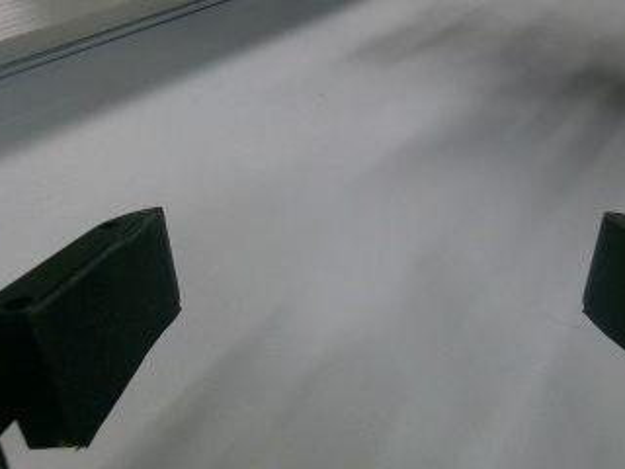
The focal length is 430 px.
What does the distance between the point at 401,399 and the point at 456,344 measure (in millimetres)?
26

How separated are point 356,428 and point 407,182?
0.10 m

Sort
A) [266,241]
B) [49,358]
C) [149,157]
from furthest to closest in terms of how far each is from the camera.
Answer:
[149,157], [266,241], [49,358]

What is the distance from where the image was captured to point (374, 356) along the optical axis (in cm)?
13.0

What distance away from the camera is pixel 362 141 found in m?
0.19

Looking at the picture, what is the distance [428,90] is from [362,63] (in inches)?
1.50

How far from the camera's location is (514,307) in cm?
14.2

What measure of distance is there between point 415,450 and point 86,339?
0.09 meters

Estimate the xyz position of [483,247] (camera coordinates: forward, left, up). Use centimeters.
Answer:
(15.7, -6.6, -0.5)

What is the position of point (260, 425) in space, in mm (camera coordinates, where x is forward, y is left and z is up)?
(117, 14, -52)

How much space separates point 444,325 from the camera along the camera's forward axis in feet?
0.45

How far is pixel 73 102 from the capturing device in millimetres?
188

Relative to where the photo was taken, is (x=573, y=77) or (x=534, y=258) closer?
(x=534, y=258)

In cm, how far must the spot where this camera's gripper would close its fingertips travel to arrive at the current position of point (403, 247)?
4.7

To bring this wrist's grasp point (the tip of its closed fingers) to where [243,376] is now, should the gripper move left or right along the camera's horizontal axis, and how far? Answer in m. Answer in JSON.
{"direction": "left", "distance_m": 0.040}

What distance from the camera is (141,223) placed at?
8.4cm

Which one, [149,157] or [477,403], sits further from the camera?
[149,157]

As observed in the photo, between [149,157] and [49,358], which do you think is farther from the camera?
[149,157]

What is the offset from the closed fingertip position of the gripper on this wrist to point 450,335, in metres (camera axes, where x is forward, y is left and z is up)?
(0.025, -0.025, -0.031)

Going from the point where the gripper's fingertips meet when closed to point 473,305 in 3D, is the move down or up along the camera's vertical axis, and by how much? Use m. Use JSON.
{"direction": "down", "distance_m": 0.023}

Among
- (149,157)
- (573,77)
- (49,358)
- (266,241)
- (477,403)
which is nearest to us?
(49,358)

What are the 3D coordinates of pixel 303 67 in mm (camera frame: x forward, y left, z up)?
(216, 4, 85)

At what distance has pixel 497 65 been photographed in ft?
0.76

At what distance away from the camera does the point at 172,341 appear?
13.0cm

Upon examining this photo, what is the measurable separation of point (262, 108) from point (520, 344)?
14.4 centimetres

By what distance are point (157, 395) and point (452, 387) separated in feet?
0.28

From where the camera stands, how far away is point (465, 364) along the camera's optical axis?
0.425 feet
